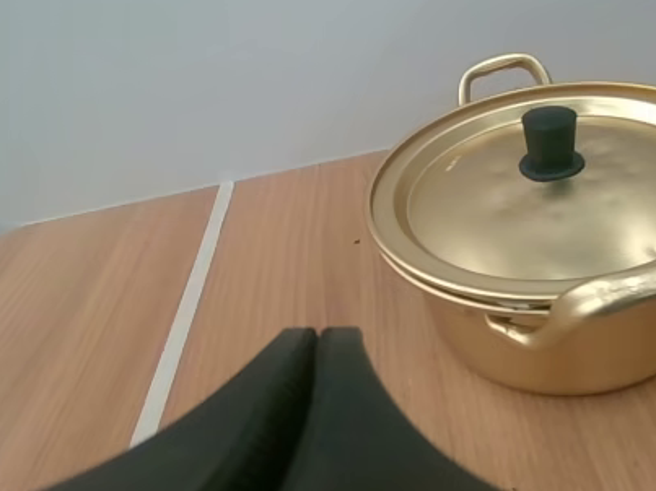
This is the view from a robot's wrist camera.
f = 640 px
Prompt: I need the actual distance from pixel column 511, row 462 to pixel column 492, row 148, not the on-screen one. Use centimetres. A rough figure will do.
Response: 14 cm

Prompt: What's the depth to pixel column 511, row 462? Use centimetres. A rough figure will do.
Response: 25 cm

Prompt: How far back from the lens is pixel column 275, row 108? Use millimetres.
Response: 477 mm

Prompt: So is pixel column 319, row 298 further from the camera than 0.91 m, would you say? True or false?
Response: false

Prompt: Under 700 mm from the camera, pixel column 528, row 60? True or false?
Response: true

